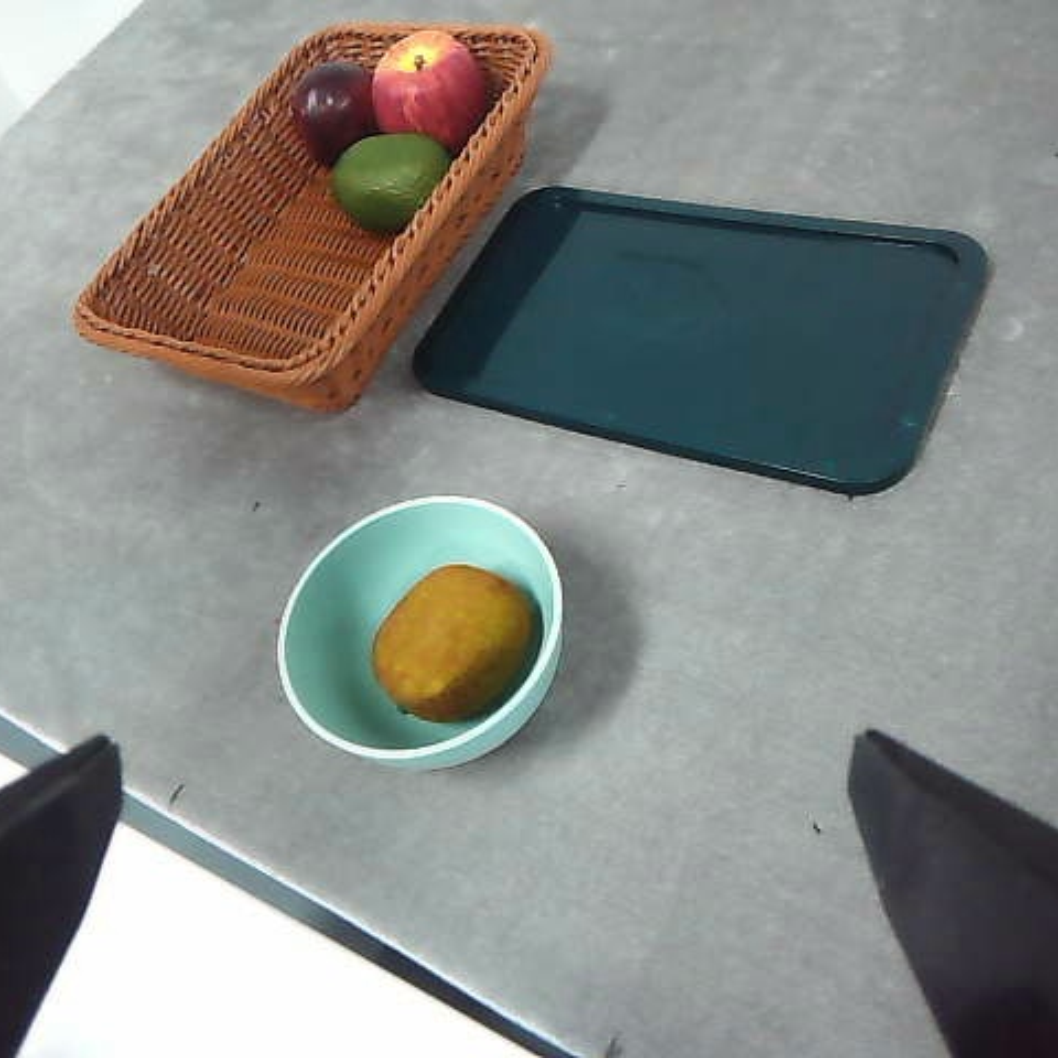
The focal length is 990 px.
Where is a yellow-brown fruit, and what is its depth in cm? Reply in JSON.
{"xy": [452, 640], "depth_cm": 40.3}
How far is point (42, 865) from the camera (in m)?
0.104
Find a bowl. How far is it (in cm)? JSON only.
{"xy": [327, 686], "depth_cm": 41.7}
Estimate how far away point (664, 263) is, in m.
0.549
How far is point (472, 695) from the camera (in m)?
0.407
